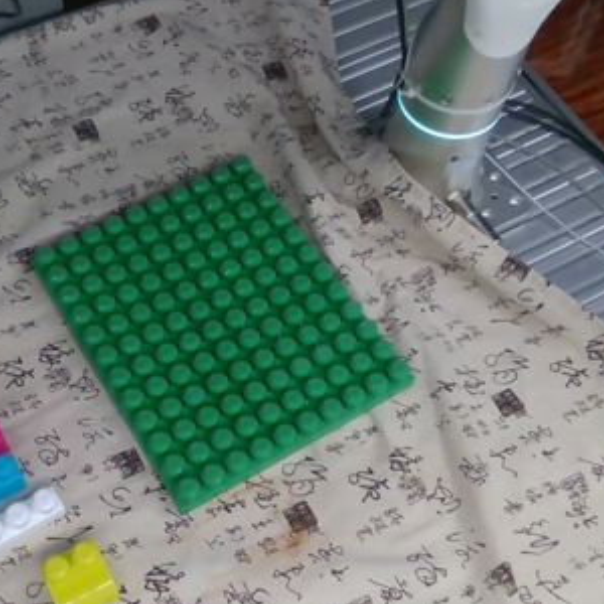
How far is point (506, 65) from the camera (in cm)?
98.6
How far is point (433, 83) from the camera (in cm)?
102.0
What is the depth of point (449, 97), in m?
1.023
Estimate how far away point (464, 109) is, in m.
1.034
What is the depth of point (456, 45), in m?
0.965
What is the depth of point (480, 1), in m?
0.890
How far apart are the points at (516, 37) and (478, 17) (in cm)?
6.2
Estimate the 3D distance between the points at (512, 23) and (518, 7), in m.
0.022
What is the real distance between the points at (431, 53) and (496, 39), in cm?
7.7
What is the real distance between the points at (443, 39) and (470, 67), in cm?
4.1
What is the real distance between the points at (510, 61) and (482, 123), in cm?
9.4
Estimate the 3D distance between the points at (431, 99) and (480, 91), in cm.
5.4
